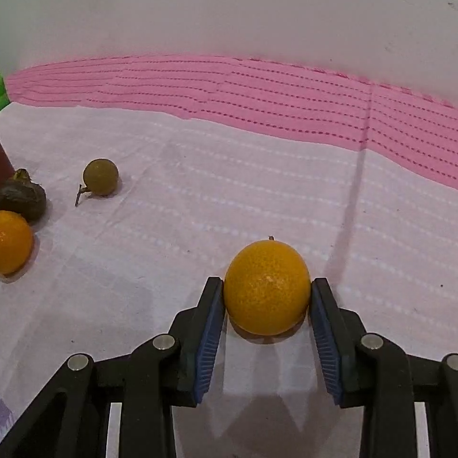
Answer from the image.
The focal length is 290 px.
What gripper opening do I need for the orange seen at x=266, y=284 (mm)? Around 37 millimeters, I'd say.
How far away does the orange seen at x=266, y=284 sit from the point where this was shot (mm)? Roughly 107 millimeters.
